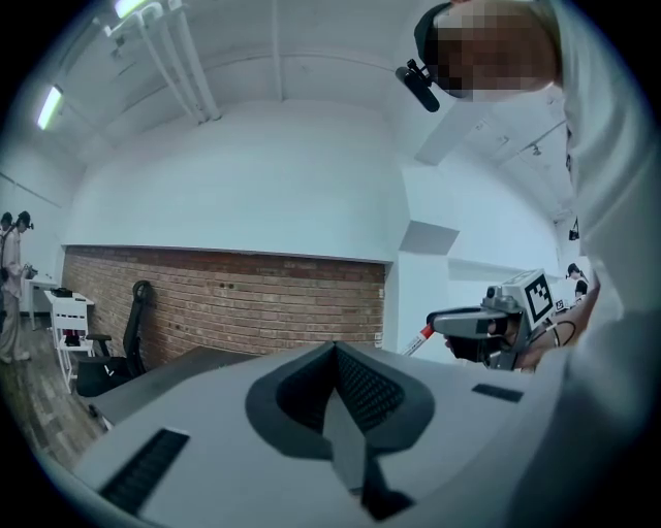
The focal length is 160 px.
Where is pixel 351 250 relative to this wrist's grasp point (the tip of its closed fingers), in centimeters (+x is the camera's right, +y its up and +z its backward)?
(11.3, 13.8, -82.5)

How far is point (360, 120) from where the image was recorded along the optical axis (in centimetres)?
117.1

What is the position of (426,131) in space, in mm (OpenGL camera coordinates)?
(594, 837, -714)

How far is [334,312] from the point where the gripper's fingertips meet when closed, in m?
0.924

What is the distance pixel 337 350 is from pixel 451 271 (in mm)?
1398

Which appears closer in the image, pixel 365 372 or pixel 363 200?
pixel 365 372

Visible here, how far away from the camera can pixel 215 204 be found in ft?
2.865

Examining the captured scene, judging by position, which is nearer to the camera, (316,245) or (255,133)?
(316,245)

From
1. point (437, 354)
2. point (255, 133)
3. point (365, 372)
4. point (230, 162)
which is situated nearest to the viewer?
point (365, 372)

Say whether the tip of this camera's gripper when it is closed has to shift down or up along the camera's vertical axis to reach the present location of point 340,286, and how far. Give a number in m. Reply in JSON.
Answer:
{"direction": "down", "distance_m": 0.095}

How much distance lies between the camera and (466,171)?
1218 mm

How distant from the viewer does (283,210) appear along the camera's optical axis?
921 mm

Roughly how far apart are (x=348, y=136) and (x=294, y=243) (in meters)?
1.050

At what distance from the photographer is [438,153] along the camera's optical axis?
0.797m

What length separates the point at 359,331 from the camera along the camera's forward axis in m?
0.995

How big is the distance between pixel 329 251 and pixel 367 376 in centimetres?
85.5

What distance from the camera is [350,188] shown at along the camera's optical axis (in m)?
1.009

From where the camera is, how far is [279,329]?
934 mm

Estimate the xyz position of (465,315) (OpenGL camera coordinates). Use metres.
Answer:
(0.185, -0.071, -0.172)

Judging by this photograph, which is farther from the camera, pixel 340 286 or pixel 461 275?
pixel 461 275

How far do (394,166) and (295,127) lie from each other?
89.5 cm

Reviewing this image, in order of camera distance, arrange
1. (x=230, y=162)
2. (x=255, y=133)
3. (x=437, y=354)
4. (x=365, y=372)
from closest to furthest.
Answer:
(x=365, y=372)
(x=437, y=354)
(x=230, y=162)
(x=255, y=133)

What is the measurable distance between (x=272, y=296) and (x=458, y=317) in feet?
3.198

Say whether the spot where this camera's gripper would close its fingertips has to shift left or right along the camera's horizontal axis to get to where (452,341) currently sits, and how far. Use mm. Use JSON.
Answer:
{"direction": "right", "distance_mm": 190}

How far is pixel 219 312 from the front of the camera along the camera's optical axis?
35.22 inches

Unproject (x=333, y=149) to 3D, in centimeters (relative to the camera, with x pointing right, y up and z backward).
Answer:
(1.2, 90.1, -105.6)

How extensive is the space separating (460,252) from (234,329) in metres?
1.722
